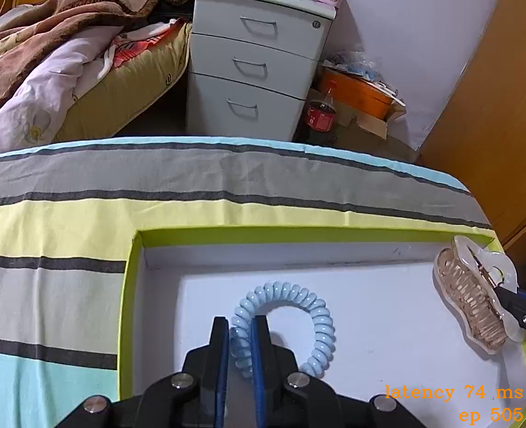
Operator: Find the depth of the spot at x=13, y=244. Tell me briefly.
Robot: Its depth is about 12.3 cm.
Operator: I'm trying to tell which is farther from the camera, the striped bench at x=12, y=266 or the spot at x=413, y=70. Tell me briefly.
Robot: The spot at x=413, y=70 is the farther one.
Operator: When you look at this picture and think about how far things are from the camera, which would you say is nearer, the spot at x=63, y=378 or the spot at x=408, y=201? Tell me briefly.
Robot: The spot at x=63, y=378, by the look of it.
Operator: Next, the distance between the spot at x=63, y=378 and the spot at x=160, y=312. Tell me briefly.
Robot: About 6.1 cm, straight-line.
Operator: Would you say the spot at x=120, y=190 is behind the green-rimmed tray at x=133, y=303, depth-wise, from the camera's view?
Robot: yes
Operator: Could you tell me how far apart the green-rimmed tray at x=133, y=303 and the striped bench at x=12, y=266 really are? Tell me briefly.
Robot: Just about 9.5 cm.
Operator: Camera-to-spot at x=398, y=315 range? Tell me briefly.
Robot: Close to 15.3 cm.
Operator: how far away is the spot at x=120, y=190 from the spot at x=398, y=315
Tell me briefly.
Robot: The distance is about 19.3 cm.
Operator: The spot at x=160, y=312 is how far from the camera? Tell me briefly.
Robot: That's 12.2 cm.
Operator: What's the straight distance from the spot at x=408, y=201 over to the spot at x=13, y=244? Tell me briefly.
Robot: ~30.7 cm
